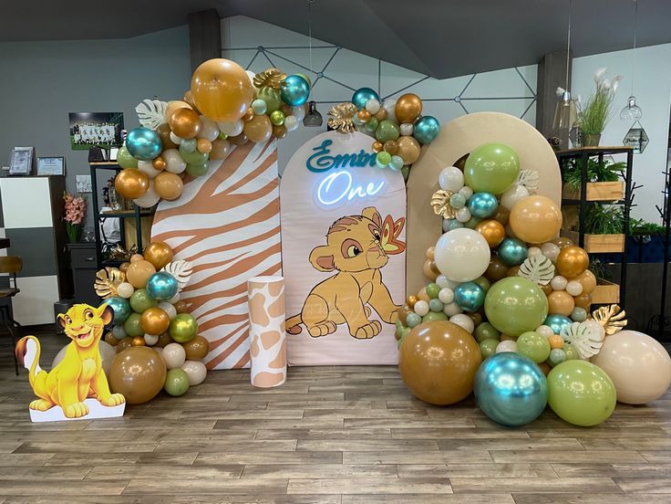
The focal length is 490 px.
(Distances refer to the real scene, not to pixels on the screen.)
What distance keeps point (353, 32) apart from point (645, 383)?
4617 millimetres

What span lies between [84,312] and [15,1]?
11.2ft

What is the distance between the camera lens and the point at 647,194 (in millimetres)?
6062

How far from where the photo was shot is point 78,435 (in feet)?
9.86

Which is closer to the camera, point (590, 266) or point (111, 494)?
point (111, 494)

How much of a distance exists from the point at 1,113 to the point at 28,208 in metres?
1.50

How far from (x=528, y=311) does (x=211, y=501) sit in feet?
7.25

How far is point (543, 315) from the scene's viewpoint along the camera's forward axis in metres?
3.29

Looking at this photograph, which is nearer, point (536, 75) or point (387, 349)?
point (387, 349)

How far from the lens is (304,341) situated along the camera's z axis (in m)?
4.12

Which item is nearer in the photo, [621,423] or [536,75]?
[621,423]

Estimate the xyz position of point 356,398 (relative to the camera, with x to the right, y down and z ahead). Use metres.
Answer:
(0.15, 1.03, 3.47)

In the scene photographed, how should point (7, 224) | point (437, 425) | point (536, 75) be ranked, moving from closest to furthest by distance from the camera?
point (437, 425) < point (7, 224) < point (536, 75)

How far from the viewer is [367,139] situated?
3939mm

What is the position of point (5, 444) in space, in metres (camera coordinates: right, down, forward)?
(-1.95, 1.14, 2.91)

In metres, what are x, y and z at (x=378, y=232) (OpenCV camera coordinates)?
(0.35, -0.16, 4.02)

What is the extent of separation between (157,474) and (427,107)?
216 inches

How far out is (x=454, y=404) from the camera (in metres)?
3.34

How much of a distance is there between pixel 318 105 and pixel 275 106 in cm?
298

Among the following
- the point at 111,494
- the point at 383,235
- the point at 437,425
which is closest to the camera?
the point at 111,494

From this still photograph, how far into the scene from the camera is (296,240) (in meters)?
4.05

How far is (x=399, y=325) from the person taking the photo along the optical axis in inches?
153

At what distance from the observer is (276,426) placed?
3.07 metres
